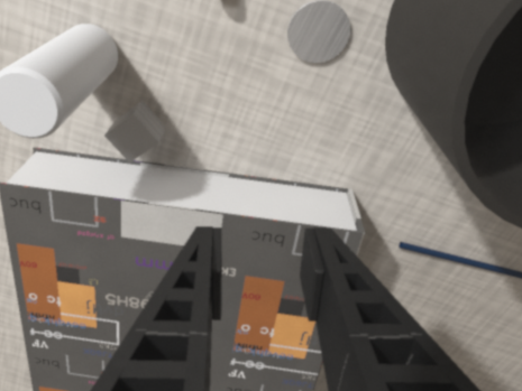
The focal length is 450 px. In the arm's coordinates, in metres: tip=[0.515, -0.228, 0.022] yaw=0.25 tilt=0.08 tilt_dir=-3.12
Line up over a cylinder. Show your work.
Cylinder: pixel (52, 81)
Spot straight below the gripper: (264, 120)
Error right in the picture ≈ -0.067 m
Error up in the picture ≈ 0.038 m
Picture right, in the arm's axes = (cos(yaw), sin(yaw)) = (cos(0.25), sin(0.25)) = (0.969, 0.247)
Picture up, in the arm's axes = (-sin(yaw), cos(yaw)) = (-0.247, 0.969)
Move = error right × picture right + error up × picture up = -0.067 × (0.969, 0.247) + 0.038 × (-0.247, 0.969) = (-0.074, 0.020) m
Goal = tip + move = (0.515, -0.228) + (-0.074, 0.020) = (0.441, -0.208) m
Distance to move = √((-0.074)² + 0.020²) = 0.077 m
Lined up already (within 0.02 m)? 0.077 ≥ 0.02, so no
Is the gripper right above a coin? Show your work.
Coin: pixel (319, 30)
Spot straight below the gripper: (264, 120)
Error right in the picture ≈ 0.020 m
Error up in the picture ≈ 0.041 m
Picture right, in the arm's axes = (cos(yaw), sin(yaw)) = (cos(0.25), sin(0.25)) = (0.969, 0.247)
Picture up, in the arm's axes = (-sin(yaw), cos(yaw)) = (-0.247, 0.969)
Move = error right × picture right + error up × picture up = 0.020 × (0.969, 0.247) + 0.041 × (-0.247, 0.969) = (0.009, 0.045) m
Goal = tip + move = (0.515, -0.228) + (0.009, 0.045) = (0.524, -0.183) m
Distance to move = √(0.009² + 0.045²) = 0.046 m
Lined up (within 0.02 m)? 0.046 ≥ 0.02, so no
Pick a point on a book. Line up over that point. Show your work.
Book: pixel (122, 248)
Spot straight below the gripper: (264, 120)
Error right in the picture ≈ -0.061 m
Error up in the picture ≈ -0.049 m
Picture right, in the arm's axes = (cos(yaw), sin(yaw)) = (cos(0.25), sin(0.25)) = (0.969, 0.247)
Picture up, in the arm's axes = (-sin(yaw), cos(yaw)) = (-0.247, 0.969)
Move = error right × picture right + error up × picture up = -0.061 × (0.969, 0.247) + (-0.049) × (-0.247, 0.969) = (-0.047, -0.063) m
Goal = tip + move = (0.515, -0.228) + (-0.047, -0.063) = (0.468, -0.291) m
Distance to move = √((-0.047)² + (-0.063)²) = 0.079 m
Lined up already (within 0.02 m)? 0.079 ≥ 0.02, so no
